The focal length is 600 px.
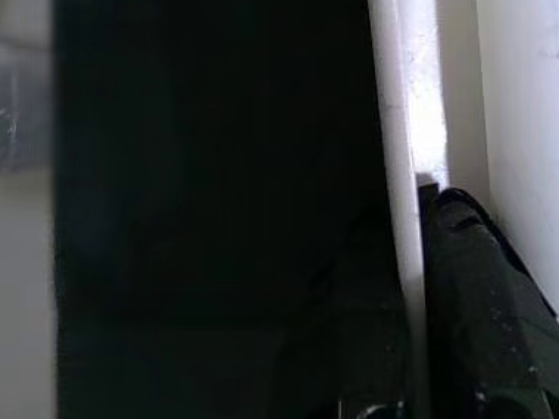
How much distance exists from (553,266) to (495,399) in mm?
32

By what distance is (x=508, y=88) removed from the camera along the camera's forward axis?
8.6cm

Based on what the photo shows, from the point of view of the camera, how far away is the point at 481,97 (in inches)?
3.71

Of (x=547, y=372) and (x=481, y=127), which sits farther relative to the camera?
(x=481, y=127)

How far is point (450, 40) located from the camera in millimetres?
93

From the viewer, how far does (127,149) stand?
107mm

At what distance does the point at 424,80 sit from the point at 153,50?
1.95 inches

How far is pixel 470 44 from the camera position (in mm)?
93

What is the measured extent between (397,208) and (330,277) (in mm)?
12

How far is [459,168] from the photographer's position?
0.094m

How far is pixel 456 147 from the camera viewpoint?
0.095 metres

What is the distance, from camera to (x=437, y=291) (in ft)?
0.225

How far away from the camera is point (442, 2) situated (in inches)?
3.67

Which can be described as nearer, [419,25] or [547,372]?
[547,372]

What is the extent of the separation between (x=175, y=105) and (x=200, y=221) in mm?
21

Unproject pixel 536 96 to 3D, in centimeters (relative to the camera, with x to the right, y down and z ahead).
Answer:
(3.6, -1.6, 8.0)

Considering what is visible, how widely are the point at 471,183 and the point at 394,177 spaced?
27 millimetres

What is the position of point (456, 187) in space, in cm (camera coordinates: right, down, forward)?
(2.8, -0.3, 9.0)

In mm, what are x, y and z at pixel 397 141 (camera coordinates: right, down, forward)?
(15, -9, 74)

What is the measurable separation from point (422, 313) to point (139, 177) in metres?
0.058
